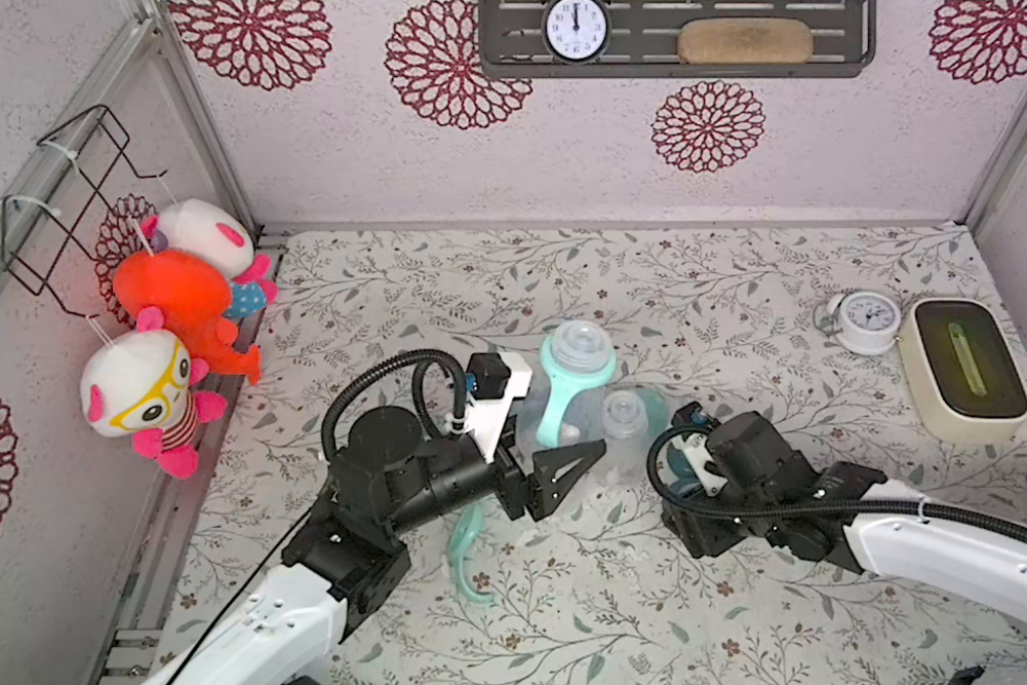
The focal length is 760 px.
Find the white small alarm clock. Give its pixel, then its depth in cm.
(869, 320), 107.0 cm
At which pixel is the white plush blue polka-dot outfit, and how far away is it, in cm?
(201, 229), 95.5 cm
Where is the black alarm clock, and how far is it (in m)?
(576, 25), 0.917 m
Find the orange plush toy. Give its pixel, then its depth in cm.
(190, 295), 92.7 cm
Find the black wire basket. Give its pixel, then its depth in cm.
(72, 162), 79.3 cm
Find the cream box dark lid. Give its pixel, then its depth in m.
(963, 374), 0.987 m
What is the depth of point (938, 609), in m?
0.861
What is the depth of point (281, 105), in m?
1.103
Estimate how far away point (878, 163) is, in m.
1.204
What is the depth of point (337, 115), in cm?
112.0
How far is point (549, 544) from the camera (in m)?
0.909
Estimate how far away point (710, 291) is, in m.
1.162
